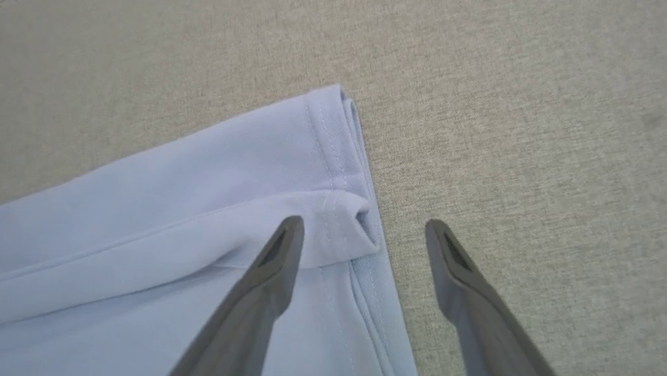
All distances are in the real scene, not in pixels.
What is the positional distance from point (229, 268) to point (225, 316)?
0.088 metres

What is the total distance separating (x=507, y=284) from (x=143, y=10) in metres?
0.296

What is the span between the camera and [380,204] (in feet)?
0.460

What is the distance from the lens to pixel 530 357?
0.057 meters

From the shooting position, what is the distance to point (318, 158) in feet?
0.474

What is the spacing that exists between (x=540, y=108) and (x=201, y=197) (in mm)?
168

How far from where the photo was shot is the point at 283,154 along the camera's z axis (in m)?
0.150

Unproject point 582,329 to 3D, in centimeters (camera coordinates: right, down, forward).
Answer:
(9.6, 5.5, 11.0)

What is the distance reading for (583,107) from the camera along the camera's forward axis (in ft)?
0.433

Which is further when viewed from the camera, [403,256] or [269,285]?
[403,256]

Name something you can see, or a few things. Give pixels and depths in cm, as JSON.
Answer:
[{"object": "garment", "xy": [172, 212], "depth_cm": 16.4}]

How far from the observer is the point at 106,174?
0.176m

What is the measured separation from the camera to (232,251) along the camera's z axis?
14.8cm

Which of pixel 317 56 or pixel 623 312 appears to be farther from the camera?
pixel 317 56

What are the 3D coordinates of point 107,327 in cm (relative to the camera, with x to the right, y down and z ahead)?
(-11.6, 7.2, 16.0)

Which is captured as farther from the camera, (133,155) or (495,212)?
(133,155)

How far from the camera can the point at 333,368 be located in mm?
126

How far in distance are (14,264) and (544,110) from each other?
29.4 centimetres
